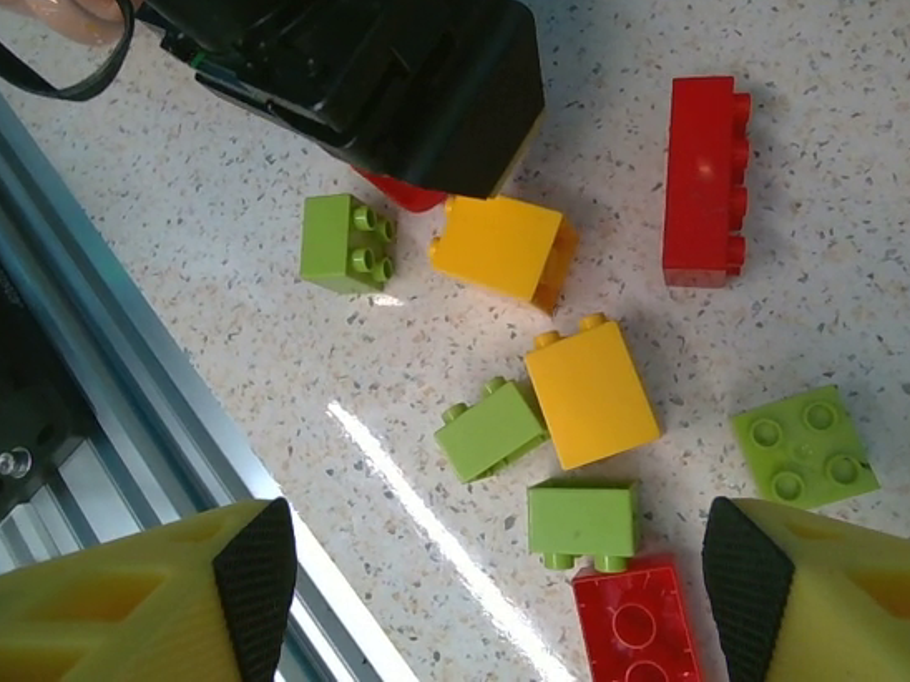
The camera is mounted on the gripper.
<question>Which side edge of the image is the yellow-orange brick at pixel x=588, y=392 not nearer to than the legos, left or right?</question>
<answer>right</answer>
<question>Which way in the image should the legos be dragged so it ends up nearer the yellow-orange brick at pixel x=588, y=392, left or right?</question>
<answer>left</answer>
